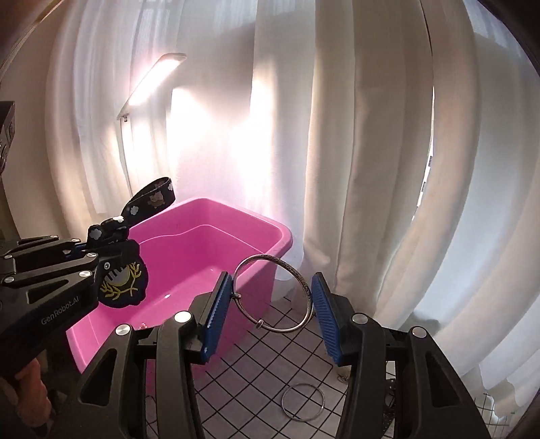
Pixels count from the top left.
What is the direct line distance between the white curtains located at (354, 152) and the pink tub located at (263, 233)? The distance is about 0.21 m.
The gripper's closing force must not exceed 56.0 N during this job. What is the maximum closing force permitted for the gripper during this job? The maximum permitted closing force is 56.0 N.
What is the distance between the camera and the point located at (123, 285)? Roughly 0.12 m from the viewpoint.
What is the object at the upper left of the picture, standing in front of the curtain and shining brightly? A lit desk lamp.
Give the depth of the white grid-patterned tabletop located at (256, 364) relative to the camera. Roughly 0.31 m from the viewpoint.
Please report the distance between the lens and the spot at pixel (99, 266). That's 0.10 m.
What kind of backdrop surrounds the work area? The work area is surrounded by pale, hanging curtains.
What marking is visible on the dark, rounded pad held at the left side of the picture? It bears a yellow, branching line design.
